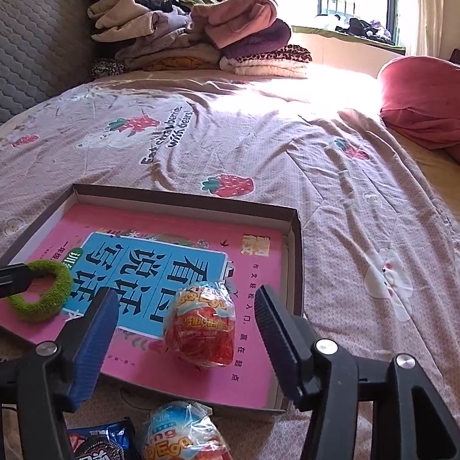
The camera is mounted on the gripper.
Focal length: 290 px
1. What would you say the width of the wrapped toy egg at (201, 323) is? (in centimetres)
5.2 cm
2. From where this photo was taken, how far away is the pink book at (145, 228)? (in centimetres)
33.9 cm
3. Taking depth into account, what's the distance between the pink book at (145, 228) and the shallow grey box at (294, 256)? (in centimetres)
17.3 cm
